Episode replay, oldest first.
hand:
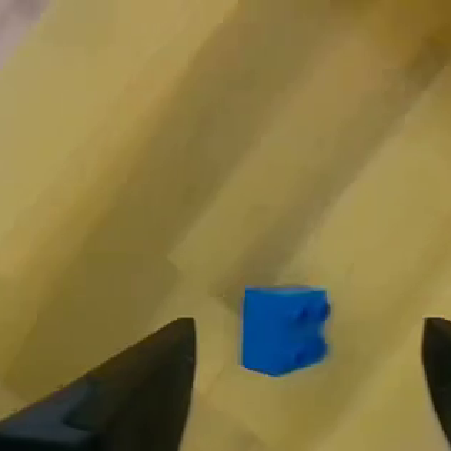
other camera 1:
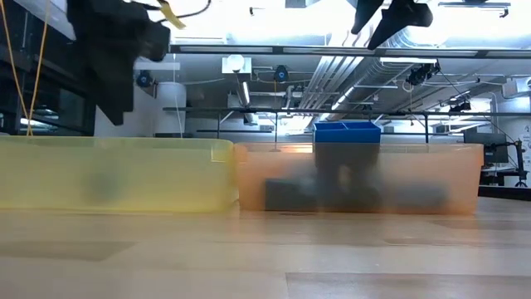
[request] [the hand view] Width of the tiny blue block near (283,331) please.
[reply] 35 mm
